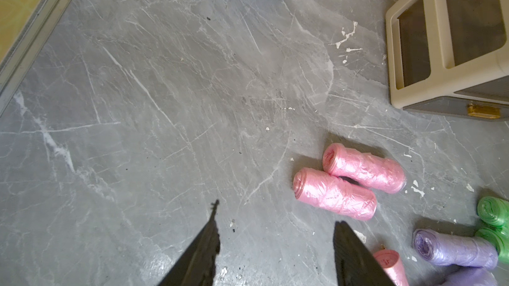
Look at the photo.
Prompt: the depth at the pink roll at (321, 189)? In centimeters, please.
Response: 24.6 centimeters

